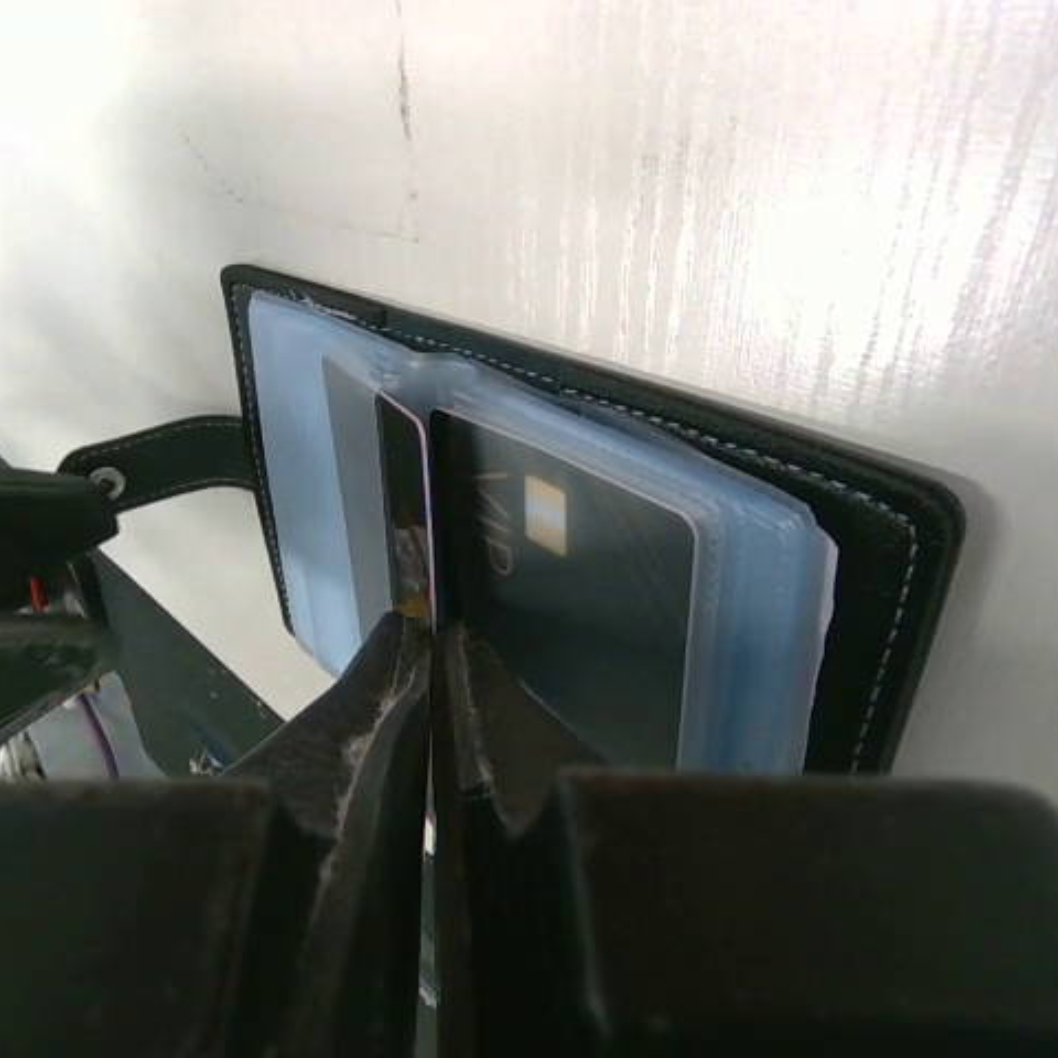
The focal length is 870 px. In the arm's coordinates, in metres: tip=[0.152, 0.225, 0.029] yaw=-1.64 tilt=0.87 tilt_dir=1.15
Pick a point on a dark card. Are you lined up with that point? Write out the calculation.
Dark card: pixel (569, 571)
Going straight down, the gripper lands at: (488, 599)
Gap right in the picture ≈ 0.019 m
Gap up in the picture ≈ 0.017 m
Picture right, in the arm's axes = (cos(yaw), sin(yaw)) = (cos(-1.64), sin(-1.64)) = (-0.069, -0.998)
Picture up, in the arm's axes = (-sin(yaw), cos(yaw)) = (0.998, -0.069)
Move = gap right × picture right + gap up × picture up = 0.019 × (-0.069, -0.998) + 0.017 × (0.998, -0.069) = (0.016, -0.020) m
Target = tip + move = (0.152, 0.225) + (0.016, -0.020) = (0.168, 0.205) m
Distance to move = √(0.016² + (-0.020)²) = 0.026 m
Lined up (within 0.02 m)? 0.026 ≥ 0.02, so no
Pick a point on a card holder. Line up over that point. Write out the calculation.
Card holder: pixel (891, 519)
Going straight down, the gripper lands at: (488, 599)
Gap right in the picture ≈ 0.059 m
Gap up in the picture ≈ 0.044 m
Picture right, in the arm's axes = (cos(yaw), sin(yaw)) = (cos(-1.64), sin(-1.64)) = (-0.069, -0.998)
Picture up, in the arm's axes = (-sin(yaw), cos(yaw)) = (0.998, -0.069)
Move = gap right × picture right + gap up × picture up = 0.059 × (-0.069, -0.998) + 0.044 × (0.998, -0.069) = (0.040, -0.062) m
Target = tip + move = (0.152, 0.225) + (0.040, -0.062) = (0.192, 0.163) m
Distance to move = √(0.040² + (-0.062)²) = 0.074 m
Already lined up (within 0.02 m)? 0.074 ≥ 0.02, so no
